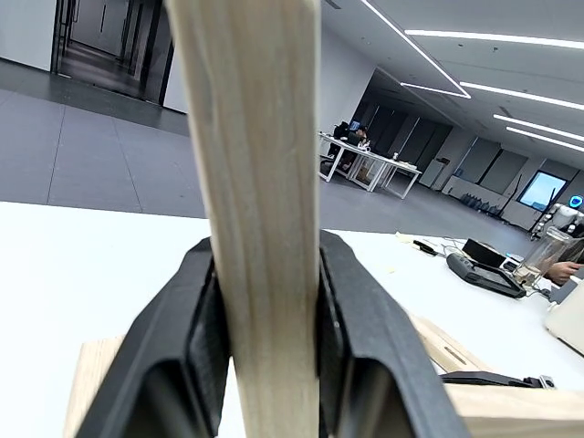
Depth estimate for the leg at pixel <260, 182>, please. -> About 5.7 centimeters from the camera.
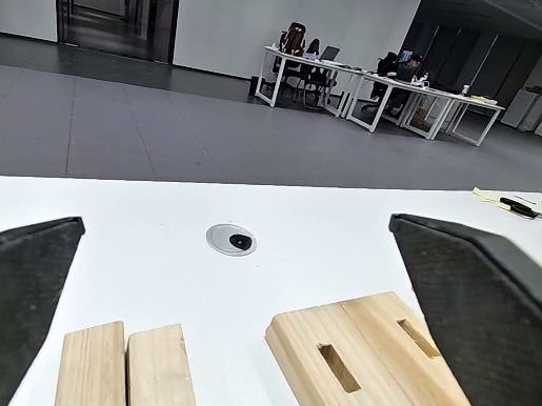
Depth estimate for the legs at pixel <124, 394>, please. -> About 17.9 centimeters from the camera.
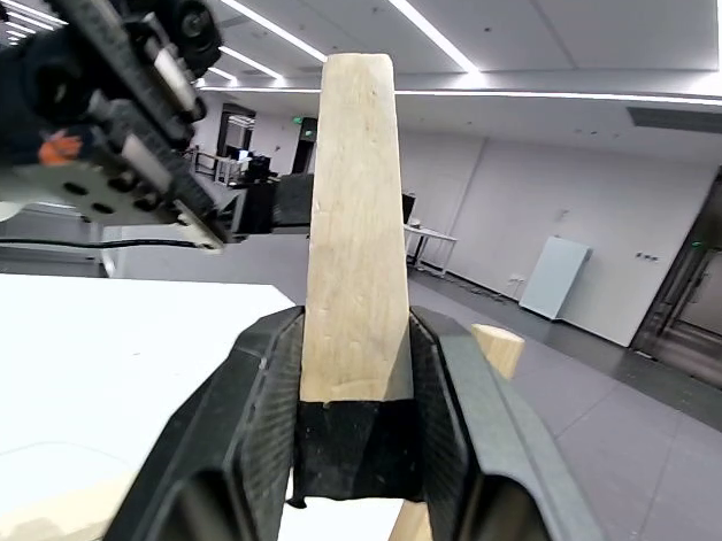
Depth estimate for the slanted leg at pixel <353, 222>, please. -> About 10.4 centimeters from the camera.
